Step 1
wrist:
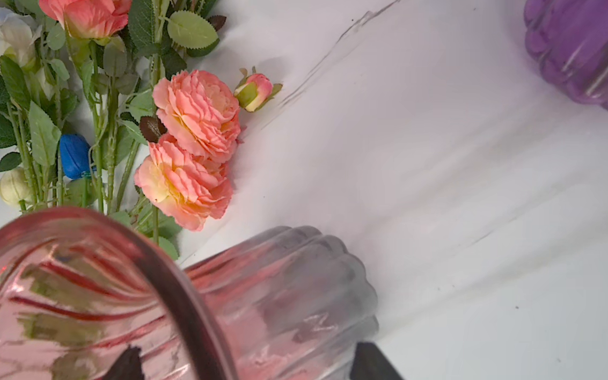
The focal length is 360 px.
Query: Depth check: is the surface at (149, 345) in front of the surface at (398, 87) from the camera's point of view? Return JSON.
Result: {"result": true}
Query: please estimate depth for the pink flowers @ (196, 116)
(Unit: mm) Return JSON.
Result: {"result_mm": 249}
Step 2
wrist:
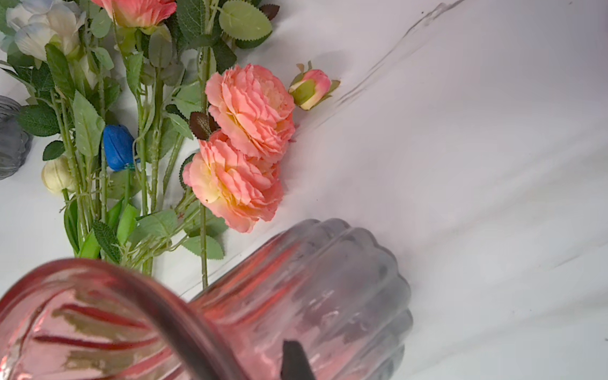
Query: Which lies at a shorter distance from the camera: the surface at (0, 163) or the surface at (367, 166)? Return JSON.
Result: {"result": "surface at (367, 166)"}
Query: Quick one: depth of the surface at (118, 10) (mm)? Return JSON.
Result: {"result_mm": 279}
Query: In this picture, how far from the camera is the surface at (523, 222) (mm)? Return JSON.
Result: {"result_mm": 245}
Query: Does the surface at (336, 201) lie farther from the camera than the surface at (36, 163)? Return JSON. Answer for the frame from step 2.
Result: {"result": false}
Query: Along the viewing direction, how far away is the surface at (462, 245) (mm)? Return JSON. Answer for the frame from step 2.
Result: {"result_mm": 254}
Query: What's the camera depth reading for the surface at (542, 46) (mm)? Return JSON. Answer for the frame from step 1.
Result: {"result_mm": 239}
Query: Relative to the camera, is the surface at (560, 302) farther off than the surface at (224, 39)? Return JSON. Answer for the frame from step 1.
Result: {"result": false}
